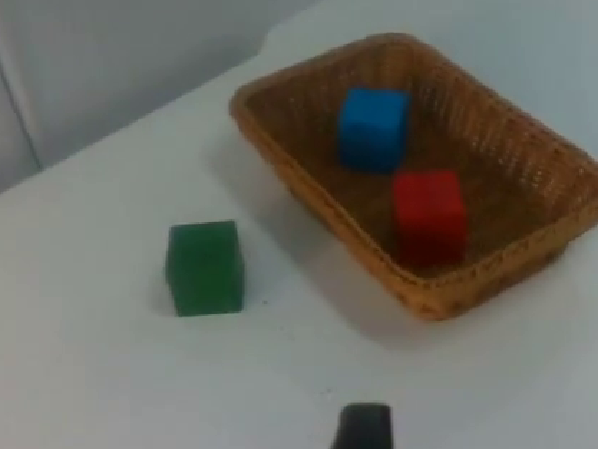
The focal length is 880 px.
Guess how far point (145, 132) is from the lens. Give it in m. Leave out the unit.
0.834
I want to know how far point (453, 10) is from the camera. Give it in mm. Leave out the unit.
955
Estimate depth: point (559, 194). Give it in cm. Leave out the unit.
67.1
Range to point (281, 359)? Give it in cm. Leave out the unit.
62.0
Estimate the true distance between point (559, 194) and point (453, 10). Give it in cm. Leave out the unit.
35.5
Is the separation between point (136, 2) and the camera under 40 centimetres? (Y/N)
N
